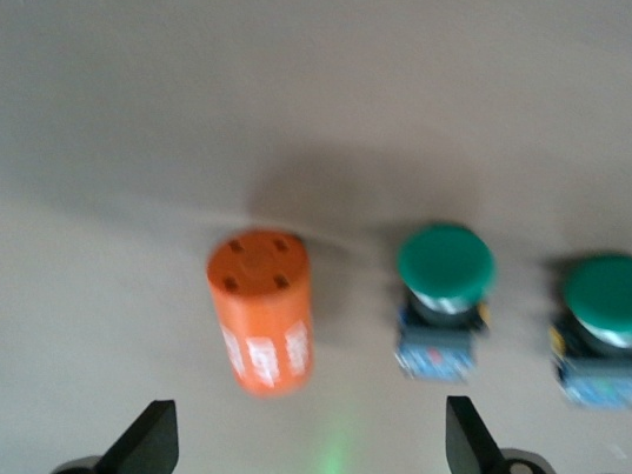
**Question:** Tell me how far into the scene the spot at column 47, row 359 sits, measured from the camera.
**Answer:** 0.348 meters

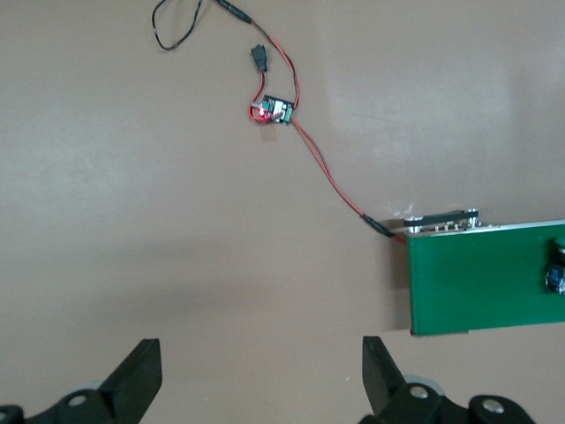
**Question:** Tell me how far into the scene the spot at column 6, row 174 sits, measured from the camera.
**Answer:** 0.555 meters

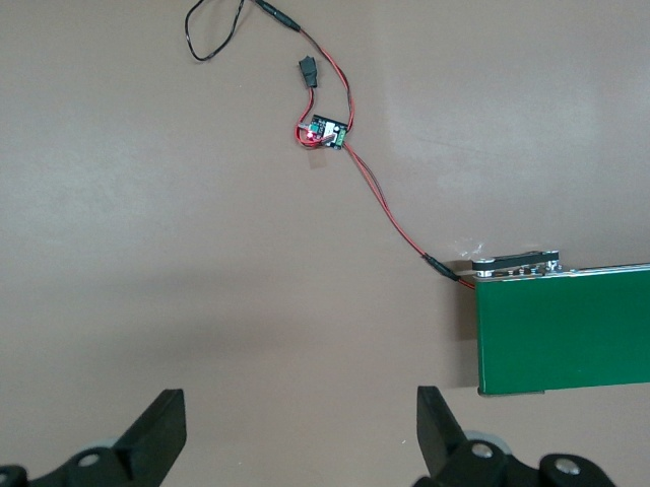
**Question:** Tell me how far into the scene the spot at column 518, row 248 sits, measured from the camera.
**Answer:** 0.551 meters

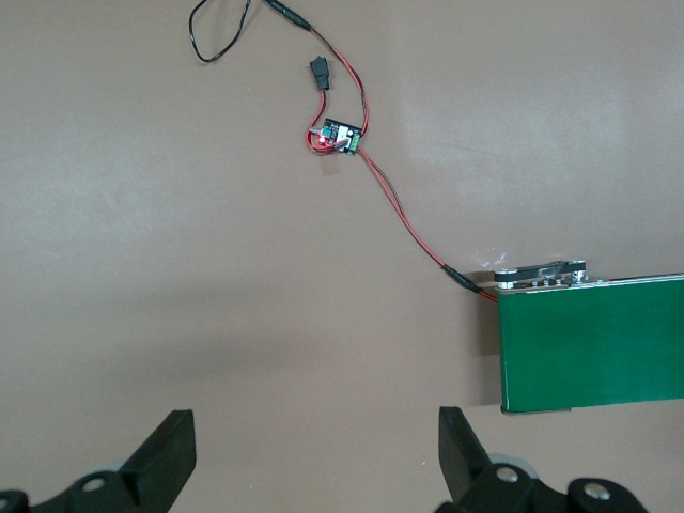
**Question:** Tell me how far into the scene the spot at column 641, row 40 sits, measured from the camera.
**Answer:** 0.516 meters

